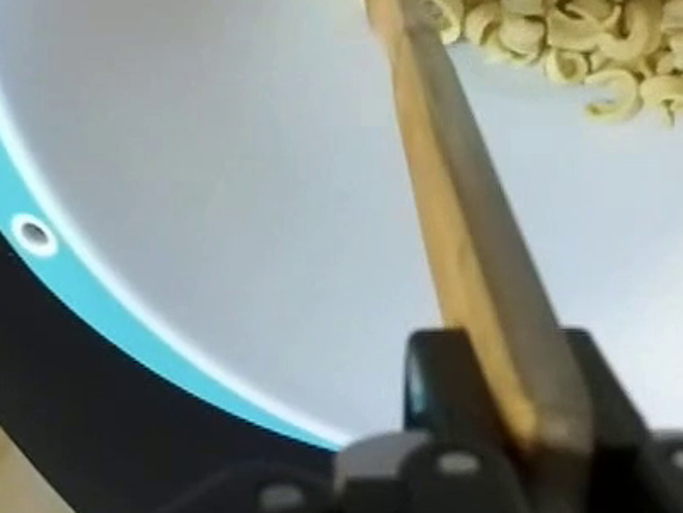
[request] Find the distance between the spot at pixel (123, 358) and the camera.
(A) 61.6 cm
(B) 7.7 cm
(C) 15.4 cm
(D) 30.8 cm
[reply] A
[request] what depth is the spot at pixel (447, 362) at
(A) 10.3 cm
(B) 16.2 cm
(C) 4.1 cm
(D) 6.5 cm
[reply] B
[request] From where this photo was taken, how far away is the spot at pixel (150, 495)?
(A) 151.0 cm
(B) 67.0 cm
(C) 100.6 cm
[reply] B
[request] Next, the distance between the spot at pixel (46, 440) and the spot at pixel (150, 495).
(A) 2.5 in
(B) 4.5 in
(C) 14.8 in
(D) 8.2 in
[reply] A
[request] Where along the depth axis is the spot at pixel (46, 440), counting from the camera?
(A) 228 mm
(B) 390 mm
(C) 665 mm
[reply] C
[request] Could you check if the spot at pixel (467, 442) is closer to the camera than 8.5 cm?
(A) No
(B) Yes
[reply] A
